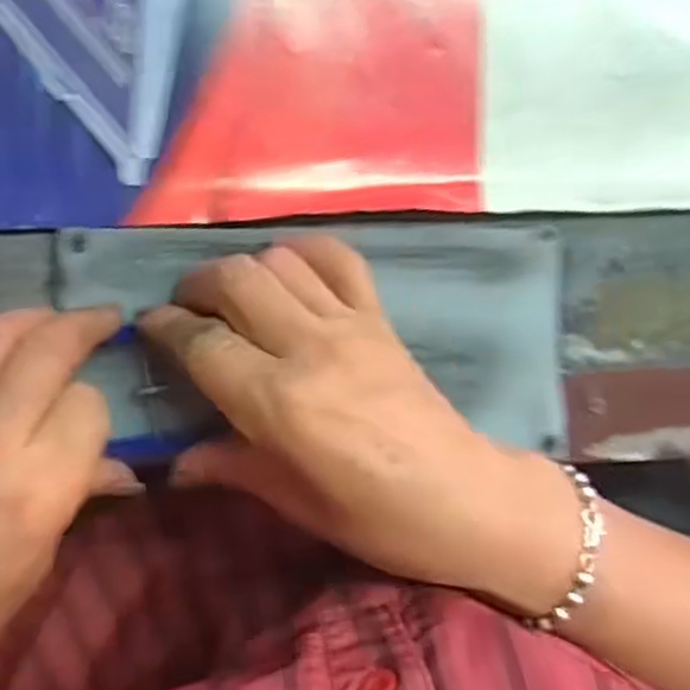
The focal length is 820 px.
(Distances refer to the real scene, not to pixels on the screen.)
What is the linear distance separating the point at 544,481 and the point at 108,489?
0.512 feet

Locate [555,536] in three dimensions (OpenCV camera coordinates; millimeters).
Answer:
(65, 62, 286)

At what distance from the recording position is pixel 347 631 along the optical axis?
282 mm

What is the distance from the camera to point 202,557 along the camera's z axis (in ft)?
1.339

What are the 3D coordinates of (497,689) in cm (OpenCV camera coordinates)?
(4.0, 9.8, 24.5)

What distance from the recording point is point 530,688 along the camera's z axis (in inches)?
9.74

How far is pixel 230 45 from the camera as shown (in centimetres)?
31.8

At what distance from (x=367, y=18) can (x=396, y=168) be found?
0.058 meters

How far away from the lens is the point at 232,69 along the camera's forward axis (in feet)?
1.046

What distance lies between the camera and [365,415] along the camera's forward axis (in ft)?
0.871

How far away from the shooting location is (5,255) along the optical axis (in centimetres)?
31.3

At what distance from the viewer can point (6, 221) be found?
312mm

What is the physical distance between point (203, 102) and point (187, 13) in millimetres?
35

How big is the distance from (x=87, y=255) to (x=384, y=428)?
13.6cm

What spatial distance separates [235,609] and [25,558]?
4.88 inches

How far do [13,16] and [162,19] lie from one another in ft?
0.191

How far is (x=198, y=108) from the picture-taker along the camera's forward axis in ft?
1.046

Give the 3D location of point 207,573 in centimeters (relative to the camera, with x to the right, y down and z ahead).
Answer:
(-6.9, 11.1, 39.4)
